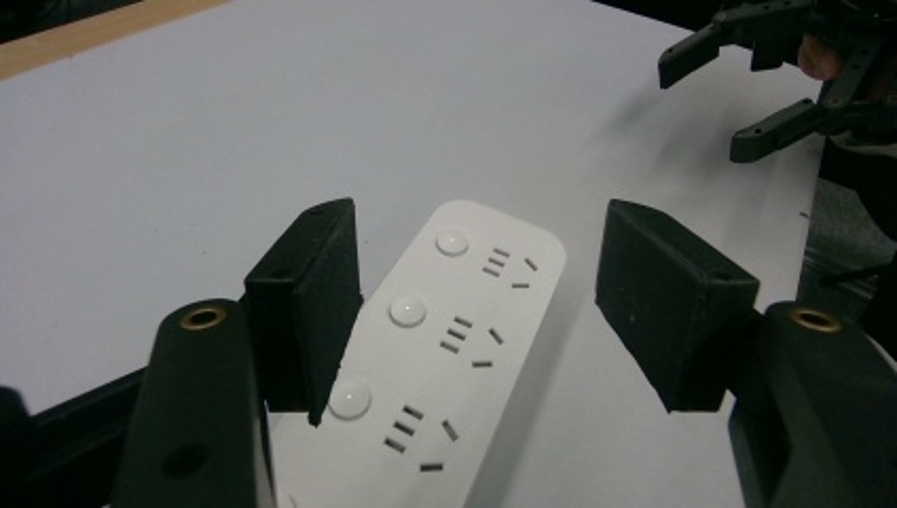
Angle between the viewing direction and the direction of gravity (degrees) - 40 degrees
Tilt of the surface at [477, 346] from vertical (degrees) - 89 degrees
